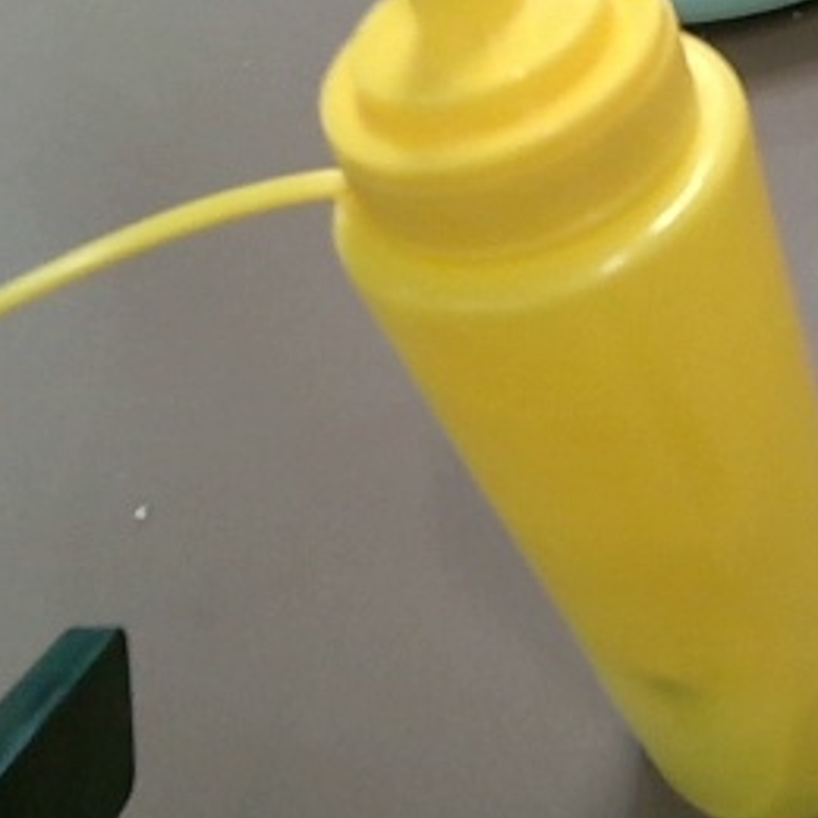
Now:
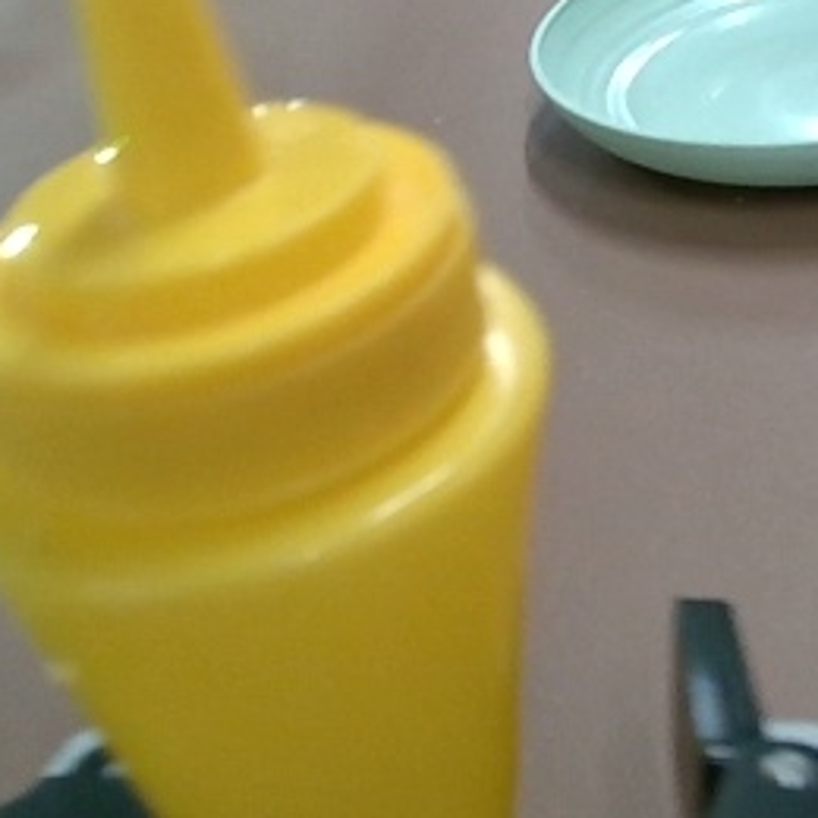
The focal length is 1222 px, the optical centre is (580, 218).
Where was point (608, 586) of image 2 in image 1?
hidden
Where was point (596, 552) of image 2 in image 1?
hidden
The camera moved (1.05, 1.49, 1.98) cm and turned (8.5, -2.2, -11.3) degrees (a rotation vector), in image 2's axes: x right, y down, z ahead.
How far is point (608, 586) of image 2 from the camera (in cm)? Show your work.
Same point in image 1: hidden, so can't triangulate
Depth ≈ 24.6 cm
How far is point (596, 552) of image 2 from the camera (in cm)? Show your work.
Same point in image 1: hidden, so can't triangulate
Depth ≈ 25.4 cm
